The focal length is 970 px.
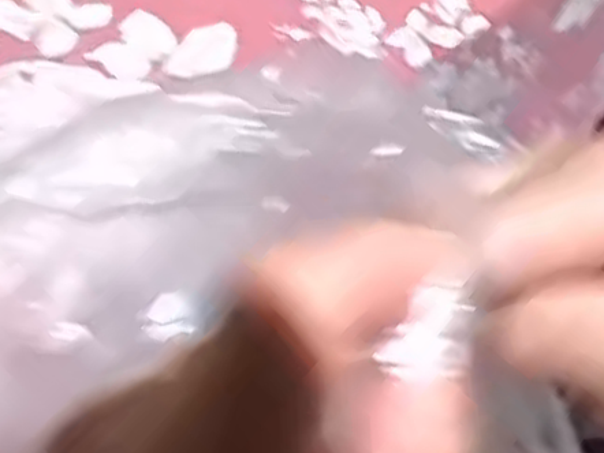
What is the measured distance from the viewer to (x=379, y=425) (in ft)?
0.50

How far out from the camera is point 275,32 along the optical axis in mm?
488

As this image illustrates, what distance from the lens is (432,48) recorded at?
0.48m

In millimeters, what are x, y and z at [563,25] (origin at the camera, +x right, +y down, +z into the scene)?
(154, -118, 556)

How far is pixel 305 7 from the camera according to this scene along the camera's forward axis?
1.638 ft

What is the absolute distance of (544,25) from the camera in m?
0.55

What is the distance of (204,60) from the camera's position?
478mm

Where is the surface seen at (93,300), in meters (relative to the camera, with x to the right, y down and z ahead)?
(-0.047, 0.017, 0.227)

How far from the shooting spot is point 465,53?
0.49m

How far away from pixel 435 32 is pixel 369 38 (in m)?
0.03

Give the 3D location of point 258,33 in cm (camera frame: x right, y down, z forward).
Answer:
(-2.1, -9.7, 49.0)

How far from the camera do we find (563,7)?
0.55 m

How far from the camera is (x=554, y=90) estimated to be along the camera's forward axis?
0.60 meters
